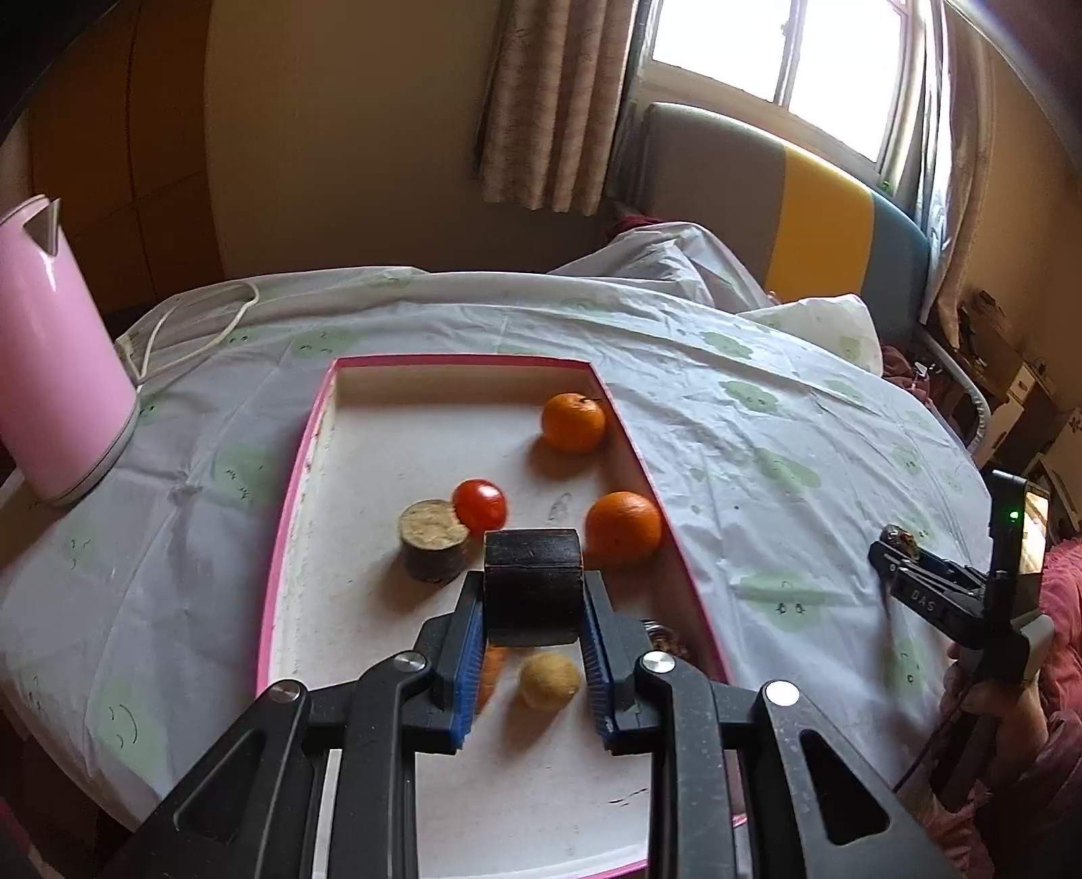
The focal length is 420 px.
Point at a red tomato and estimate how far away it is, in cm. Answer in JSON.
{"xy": [479, 504], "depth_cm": 20.3}
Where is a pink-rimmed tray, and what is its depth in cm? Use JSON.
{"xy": [298, 467], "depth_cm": 19.4}
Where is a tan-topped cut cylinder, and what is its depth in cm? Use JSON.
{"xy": [433, 539], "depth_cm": 18.2}
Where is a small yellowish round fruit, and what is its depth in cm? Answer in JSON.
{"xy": [550, 678], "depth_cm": 14.8}
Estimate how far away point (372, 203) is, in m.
1.045
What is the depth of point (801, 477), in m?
0.292
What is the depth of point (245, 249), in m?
1.127
